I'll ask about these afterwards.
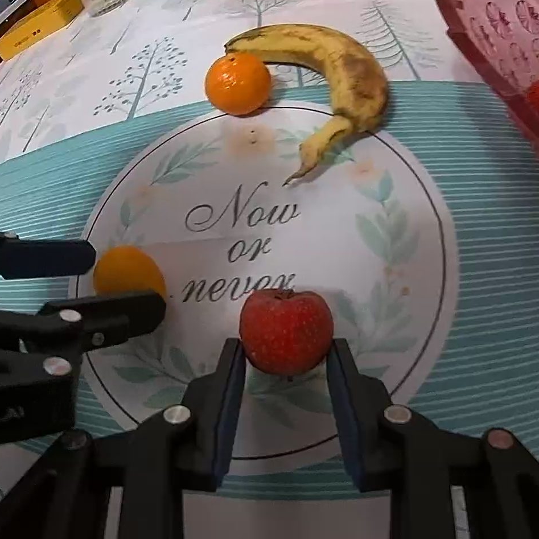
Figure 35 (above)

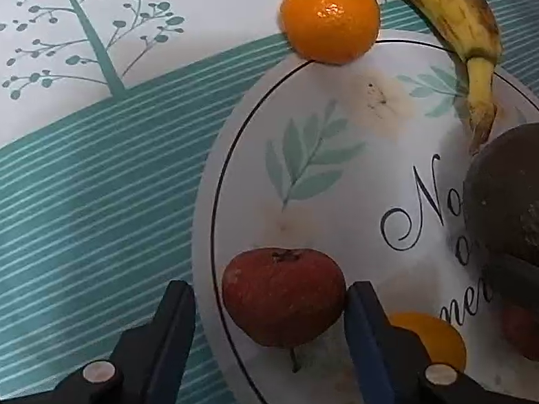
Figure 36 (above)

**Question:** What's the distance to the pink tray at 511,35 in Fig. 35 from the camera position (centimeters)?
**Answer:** roughly 16.8 centimetres

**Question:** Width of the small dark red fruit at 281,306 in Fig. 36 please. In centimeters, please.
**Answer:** roughly 3.3 centimetres

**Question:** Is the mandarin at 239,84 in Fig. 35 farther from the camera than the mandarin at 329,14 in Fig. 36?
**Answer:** yes

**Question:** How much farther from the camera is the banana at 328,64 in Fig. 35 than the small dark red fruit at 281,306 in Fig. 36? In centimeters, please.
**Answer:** 7.3 centimetres

